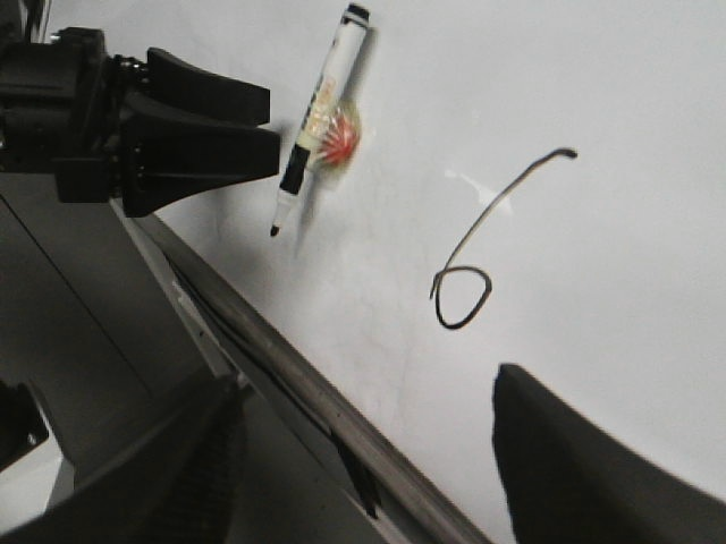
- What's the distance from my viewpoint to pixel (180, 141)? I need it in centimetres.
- 25 centimetres.
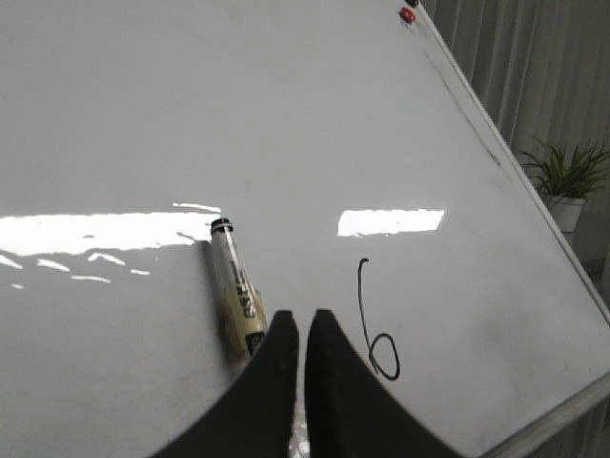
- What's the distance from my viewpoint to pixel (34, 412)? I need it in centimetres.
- 21 centimetres.
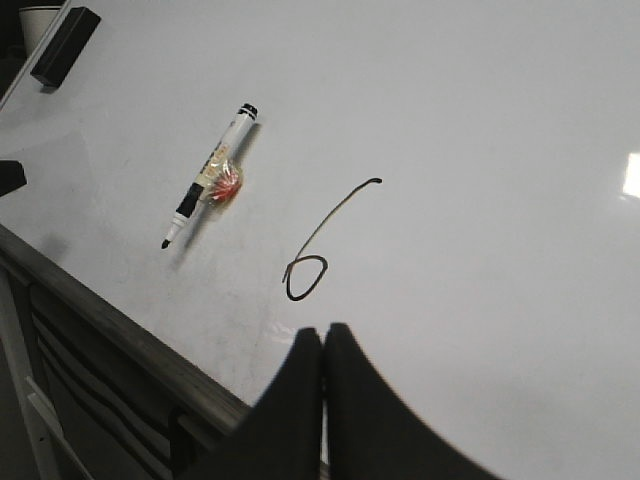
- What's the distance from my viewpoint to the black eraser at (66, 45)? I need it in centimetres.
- 71 centimetres.
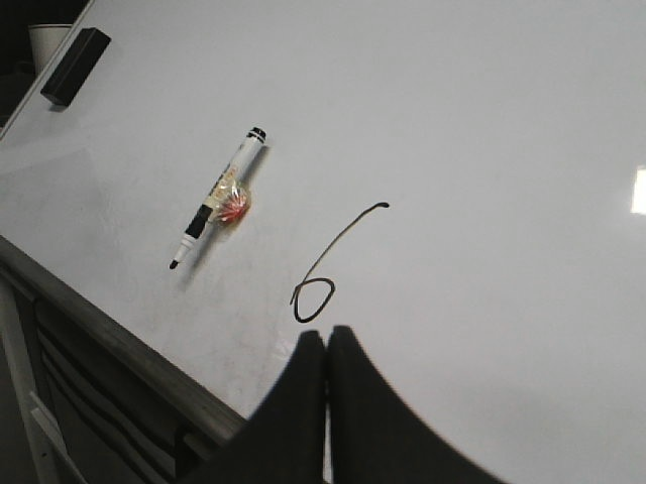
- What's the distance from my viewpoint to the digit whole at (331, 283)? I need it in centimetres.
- 34 centimetres.
